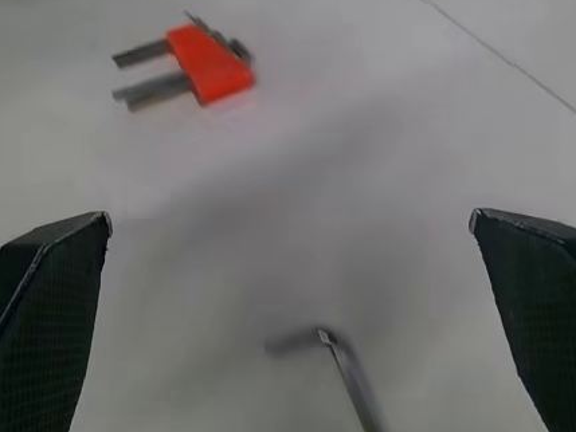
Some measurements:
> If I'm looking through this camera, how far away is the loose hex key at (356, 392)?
17.9 centimetres
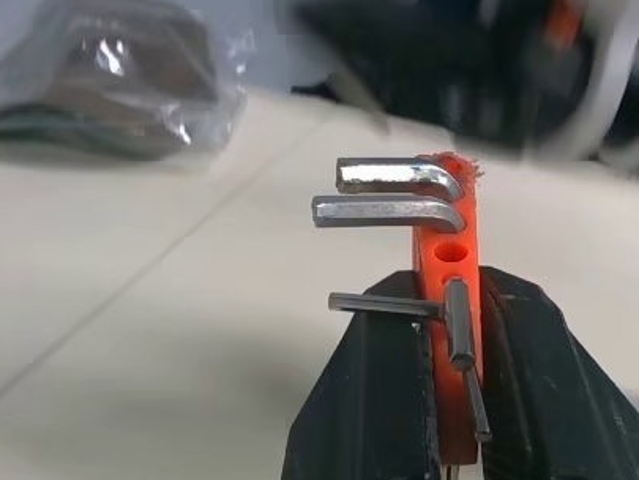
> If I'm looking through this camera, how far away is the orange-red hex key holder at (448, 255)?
8.5 centimetres
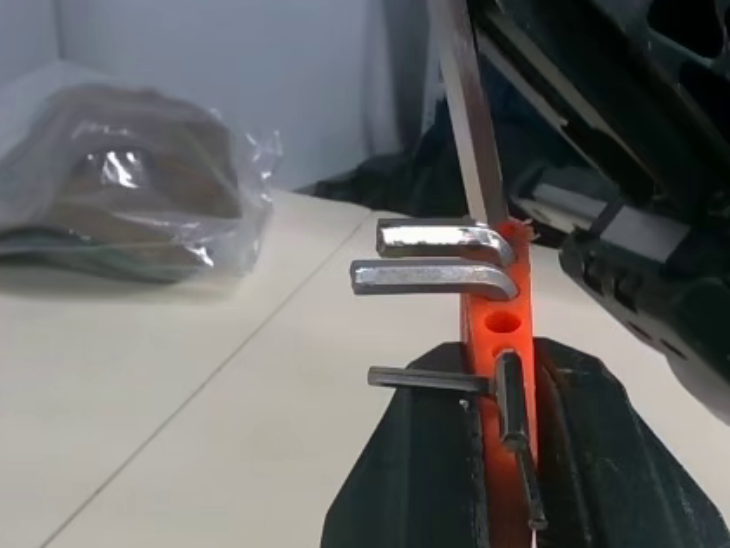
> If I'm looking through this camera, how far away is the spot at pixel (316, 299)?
48.9 centimetres
